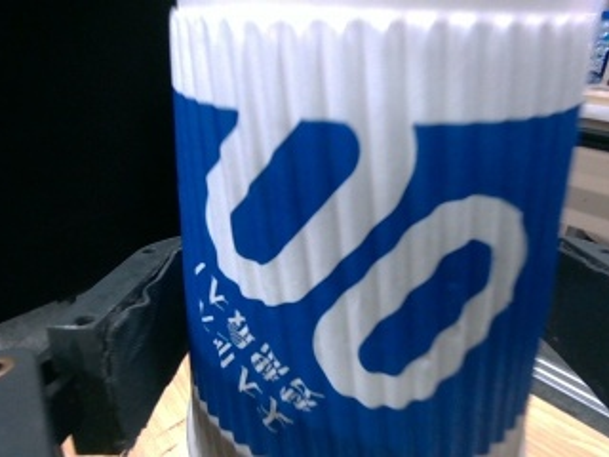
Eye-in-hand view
<question>At what distance from the camera does the spot at (23, 130) appear?
Options: 106.4 centimetres | 67.5 centimetres</question>
<answer>106.4 centimetres</answer>
<question>Say which is more distant from the camera: the spot at (48, 103) or the spot at (99, 189).
Options: the spot at (99, 189) | the spot at (48, 103)</question>
<answer>the spot at (99, 189)</answer>
<question>Distance from camera to the spot at (8, 176): does it exceed 50 centimetres?
Options: No | Yes</question>
<answer>Yes</answer>
<question>Where along the depth axis is the spot at (589, 103), counting from the camera?
Options: 188.8 centimetres | 36.2 centimetres | 62.8 centimetres | 108.9 centimetres</question>
<answer>108.9 centimetres</answer>
